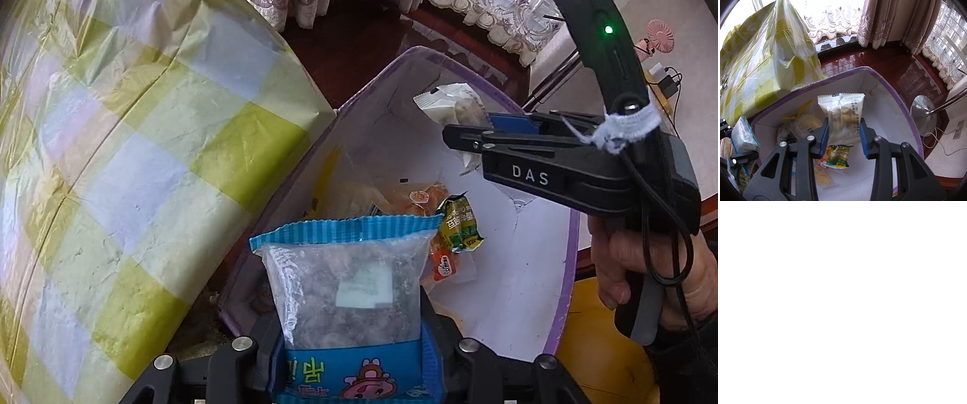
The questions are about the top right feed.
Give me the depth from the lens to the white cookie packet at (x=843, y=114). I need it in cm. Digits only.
10.8
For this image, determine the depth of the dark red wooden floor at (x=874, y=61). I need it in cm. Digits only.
101.0
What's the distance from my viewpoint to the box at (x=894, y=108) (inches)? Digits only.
6.7
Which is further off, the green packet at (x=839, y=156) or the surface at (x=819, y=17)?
surface at (x=819, y=17)
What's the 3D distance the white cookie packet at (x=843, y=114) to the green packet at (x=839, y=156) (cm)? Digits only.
10.5
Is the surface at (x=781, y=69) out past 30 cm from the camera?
no
